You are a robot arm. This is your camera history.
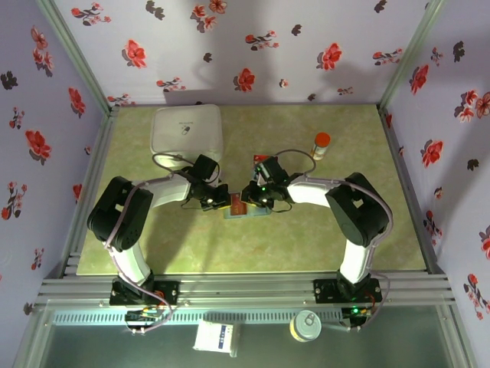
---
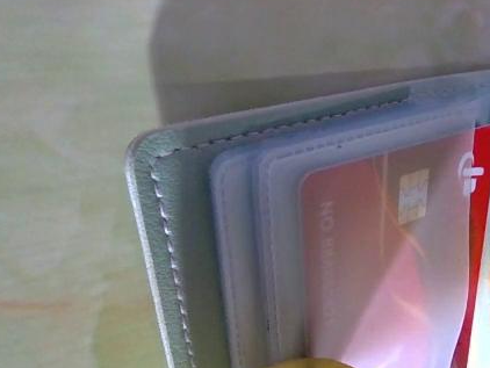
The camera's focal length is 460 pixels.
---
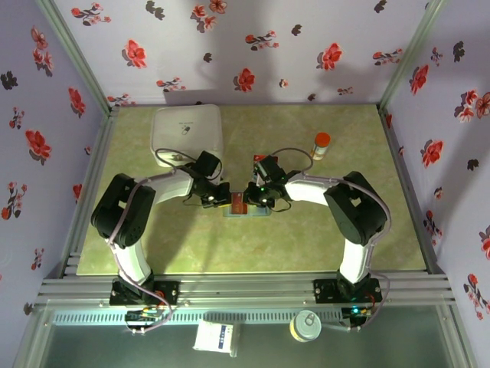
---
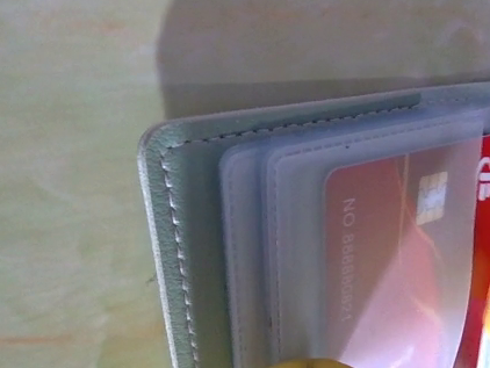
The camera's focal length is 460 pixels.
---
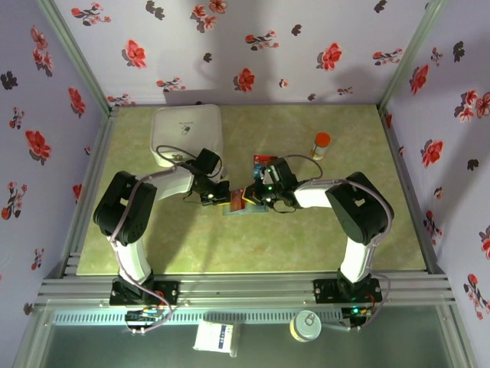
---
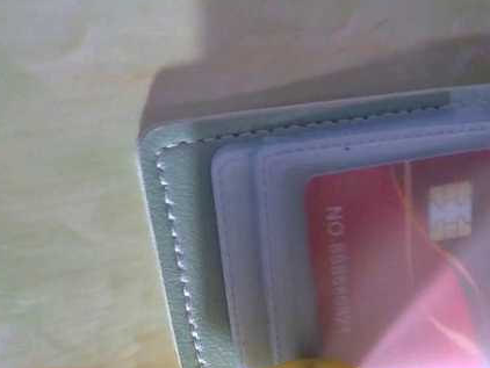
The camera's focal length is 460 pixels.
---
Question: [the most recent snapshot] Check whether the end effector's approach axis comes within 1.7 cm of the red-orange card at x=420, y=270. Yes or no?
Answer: No

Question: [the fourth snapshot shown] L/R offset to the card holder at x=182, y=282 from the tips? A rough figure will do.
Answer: Left: 2 cm

